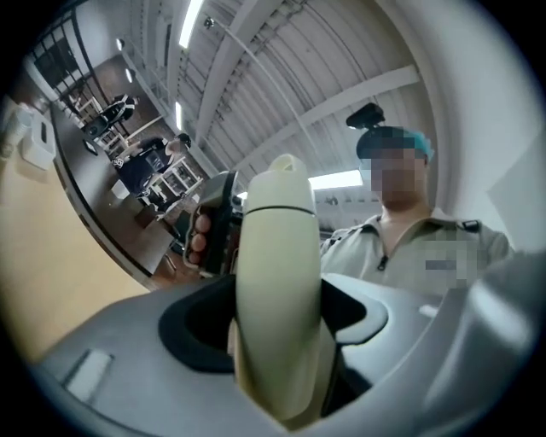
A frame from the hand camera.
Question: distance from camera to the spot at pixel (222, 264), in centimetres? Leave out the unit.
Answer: 13

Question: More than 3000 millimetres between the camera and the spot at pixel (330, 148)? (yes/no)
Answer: no

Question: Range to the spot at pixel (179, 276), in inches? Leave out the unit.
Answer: 79

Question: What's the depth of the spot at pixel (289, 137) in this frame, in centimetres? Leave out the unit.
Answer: 206

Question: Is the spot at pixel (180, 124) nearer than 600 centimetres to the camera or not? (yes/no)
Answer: yes

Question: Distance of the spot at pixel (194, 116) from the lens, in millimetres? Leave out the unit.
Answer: 3070

